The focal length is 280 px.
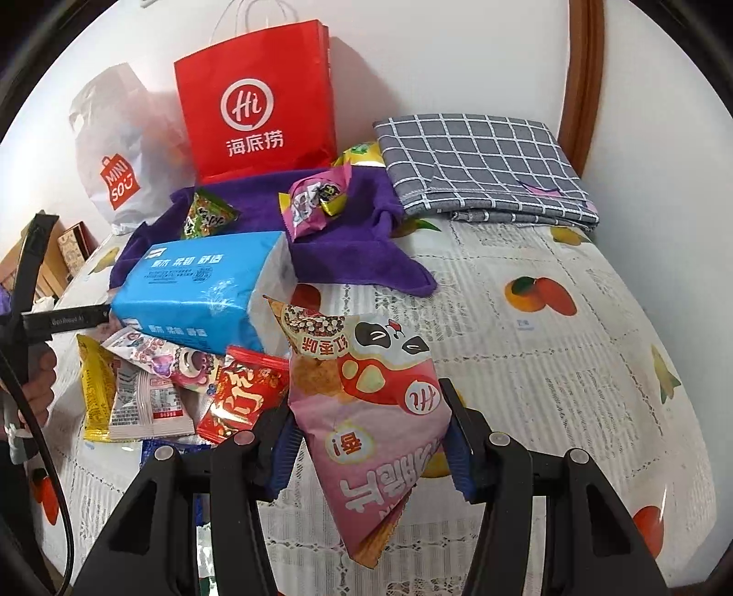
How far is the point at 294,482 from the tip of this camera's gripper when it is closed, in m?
0.075

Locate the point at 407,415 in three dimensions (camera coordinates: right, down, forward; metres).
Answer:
(0.010, 0.030, 0.080)

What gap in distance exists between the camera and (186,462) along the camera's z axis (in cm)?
6.2

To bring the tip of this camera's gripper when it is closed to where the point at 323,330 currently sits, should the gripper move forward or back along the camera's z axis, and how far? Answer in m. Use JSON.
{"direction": "back", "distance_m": 0.036}

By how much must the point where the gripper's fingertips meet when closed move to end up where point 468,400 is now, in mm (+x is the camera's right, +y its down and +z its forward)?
(61, 21, 41)

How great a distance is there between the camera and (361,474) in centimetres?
7.2

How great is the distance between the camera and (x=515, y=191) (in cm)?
32.4

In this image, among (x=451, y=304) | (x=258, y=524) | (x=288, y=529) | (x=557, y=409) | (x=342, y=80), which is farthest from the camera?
(x=342, y=80)

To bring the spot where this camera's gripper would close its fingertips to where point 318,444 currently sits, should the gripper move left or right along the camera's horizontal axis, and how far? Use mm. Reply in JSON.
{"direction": "left", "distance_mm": 17}

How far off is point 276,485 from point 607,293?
1.120ft

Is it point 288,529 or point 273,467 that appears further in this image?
point 288,529

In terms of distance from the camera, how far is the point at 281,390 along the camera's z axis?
0.163 metres

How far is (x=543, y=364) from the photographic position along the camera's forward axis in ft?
0.603

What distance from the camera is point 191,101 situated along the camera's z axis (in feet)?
0.866

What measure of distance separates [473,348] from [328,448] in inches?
5.92

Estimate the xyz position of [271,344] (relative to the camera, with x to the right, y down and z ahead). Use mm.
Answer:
(-72, 23, 191)

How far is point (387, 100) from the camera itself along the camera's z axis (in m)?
0.387

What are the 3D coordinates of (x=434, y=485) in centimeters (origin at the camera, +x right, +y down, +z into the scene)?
(3.4, 9.6, 13.3)

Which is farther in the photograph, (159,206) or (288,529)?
(159,206)

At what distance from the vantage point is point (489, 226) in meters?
0.320

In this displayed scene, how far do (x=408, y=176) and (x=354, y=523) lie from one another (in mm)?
347

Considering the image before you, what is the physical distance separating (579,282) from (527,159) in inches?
9.97

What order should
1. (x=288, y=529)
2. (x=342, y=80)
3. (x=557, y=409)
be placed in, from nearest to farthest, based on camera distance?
1. (x=288, y=529)
2. (x=557, y=409)
3. (x=342, y=80)

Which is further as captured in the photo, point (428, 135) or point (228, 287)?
point (428, 135)

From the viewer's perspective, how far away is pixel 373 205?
32.8 cm

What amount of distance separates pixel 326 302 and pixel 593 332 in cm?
24.3

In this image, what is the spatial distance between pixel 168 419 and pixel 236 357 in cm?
6.9
